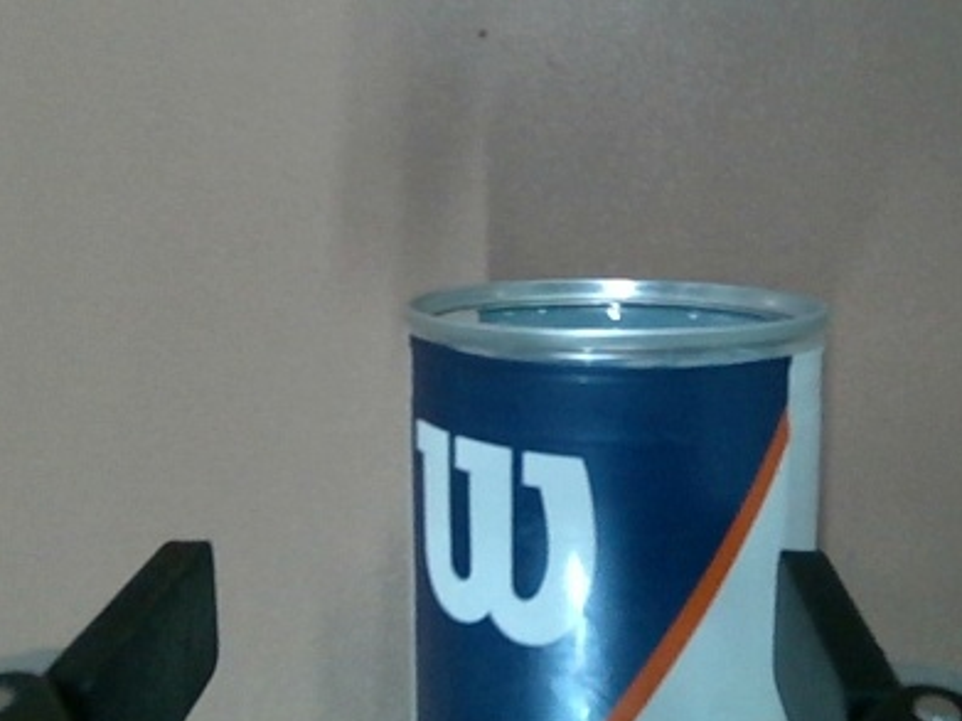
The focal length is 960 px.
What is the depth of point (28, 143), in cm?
23.0
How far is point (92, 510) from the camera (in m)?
0.233
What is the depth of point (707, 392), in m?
0.143
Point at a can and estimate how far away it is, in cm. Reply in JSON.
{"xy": [616, 431], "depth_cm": 14.1}
